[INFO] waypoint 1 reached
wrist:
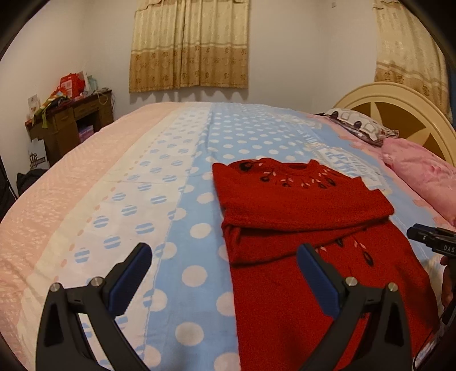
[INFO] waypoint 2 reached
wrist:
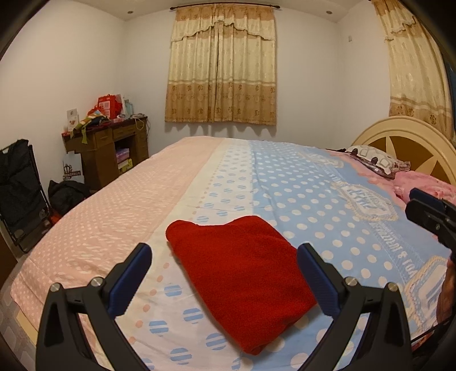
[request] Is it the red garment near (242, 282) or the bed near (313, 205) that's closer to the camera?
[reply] the red garment
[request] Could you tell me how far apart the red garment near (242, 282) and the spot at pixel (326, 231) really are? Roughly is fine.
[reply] ~30cm
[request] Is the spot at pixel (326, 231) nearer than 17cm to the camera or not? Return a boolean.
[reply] false
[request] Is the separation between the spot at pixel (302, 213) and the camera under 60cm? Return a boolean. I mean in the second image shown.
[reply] true
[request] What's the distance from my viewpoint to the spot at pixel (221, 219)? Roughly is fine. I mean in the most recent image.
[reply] ~43cm
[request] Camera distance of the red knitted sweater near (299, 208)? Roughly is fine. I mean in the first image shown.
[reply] ~28cm
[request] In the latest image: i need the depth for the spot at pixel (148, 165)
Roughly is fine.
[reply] ~79cm
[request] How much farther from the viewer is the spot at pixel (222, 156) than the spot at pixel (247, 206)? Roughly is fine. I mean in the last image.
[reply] ~44cm
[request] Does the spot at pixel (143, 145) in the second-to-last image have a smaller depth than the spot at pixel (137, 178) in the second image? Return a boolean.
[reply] true
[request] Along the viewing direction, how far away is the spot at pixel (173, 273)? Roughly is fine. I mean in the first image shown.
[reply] ~20cm
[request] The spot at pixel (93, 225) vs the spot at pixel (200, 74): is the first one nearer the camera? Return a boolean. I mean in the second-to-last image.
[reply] true
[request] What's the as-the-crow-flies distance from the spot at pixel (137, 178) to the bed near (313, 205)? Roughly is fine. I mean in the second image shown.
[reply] ~66cm
